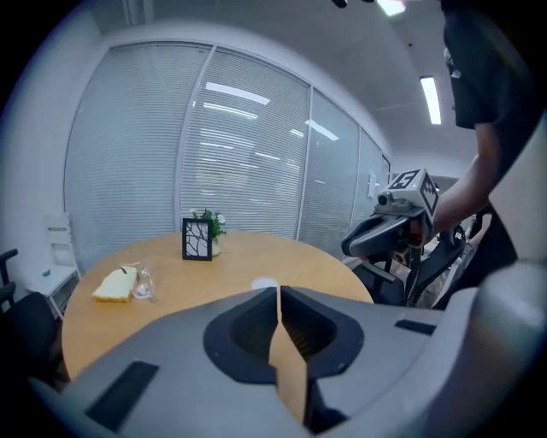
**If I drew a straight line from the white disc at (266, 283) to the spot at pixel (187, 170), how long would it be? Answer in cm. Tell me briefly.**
Best guess: 94.4 cm.

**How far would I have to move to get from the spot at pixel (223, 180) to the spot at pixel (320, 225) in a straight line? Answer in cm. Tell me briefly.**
120.2 cm or so.

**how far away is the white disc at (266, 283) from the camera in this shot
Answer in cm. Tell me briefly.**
Around 36.6 cm.

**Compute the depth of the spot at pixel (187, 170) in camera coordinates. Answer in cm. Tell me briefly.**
The spot at pixel (187, 170) sits about 80.8 cm away.

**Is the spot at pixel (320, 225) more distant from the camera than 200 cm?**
No.

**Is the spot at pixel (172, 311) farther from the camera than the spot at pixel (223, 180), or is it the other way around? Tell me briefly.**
That's the spot at pixel (223, 180).

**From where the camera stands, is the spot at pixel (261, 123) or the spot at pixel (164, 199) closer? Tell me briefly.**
the spot at pixel (164, 199)

